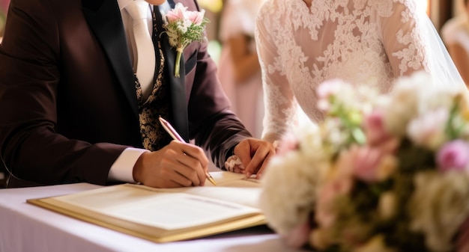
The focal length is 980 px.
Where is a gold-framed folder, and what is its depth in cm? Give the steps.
Location: (165, 208)
Edge pixels: (31, 203), (258, 208)
Apparent size = sqrt((258 - 31)^2 + (208 - 203)^2) = 227 px
Actual size: about 37.0 cm
Distance from the camera = focal length * actual size / apparent size = 980 * 37.0 / 227 = 159.7 cm
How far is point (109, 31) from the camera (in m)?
2.195
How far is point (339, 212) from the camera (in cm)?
124.1
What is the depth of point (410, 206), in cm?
119.4
